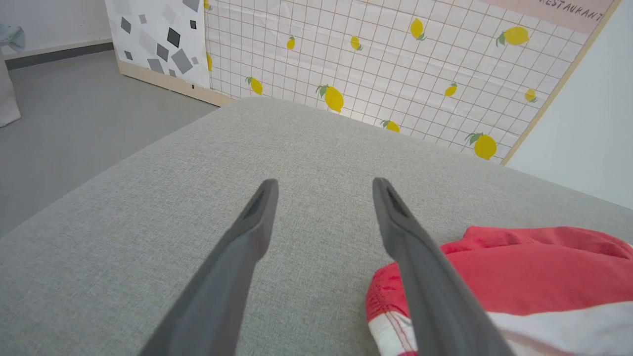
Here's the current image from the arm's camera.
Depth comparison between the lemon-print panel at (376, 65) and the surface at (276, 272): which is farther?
The lemon-print panel at (376, 65) is the more distant one.
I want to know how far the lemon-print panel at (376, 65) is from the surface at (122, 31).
I get 114.8 centimetres.
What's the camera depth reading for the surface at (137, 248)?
It's about 18.7 centimetres away.
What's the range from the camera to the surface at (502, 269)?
17.3 centimetres, roughly.
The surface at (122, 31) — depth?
Maybe 106.9 centimetres.
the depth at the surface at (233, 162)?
I'd say 28.7 centimetres.
